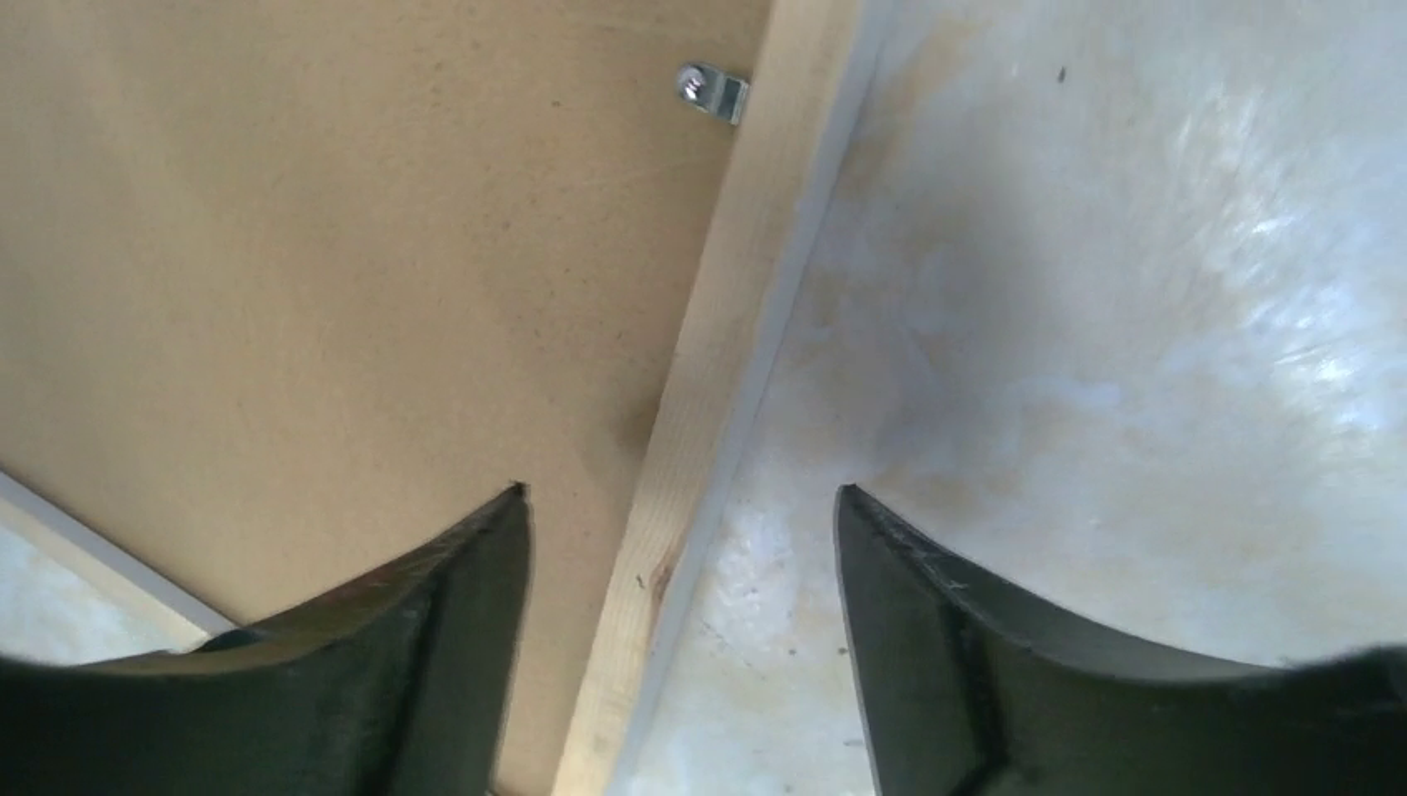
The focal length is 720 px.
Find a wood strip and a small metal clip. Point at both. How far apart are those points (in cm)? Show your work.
Wood strip: pixel (823, 33), depth ≈ 13.3 cm
Small metal clip: pixel (710, 90), depth ≈ 14.4 cm
Offset in the image plane ≈ 2.2 cm
Depth offset = 14.4 - 13.3 = 1.1 cm
Distance = √(offset in the image plane² + depth offset²) = √(2.2² + 1.1²) = 2.5 cm
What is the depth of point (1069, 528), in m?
0.14
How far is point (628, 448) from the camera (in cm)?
17.5
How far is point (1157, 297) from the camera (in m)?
0.12
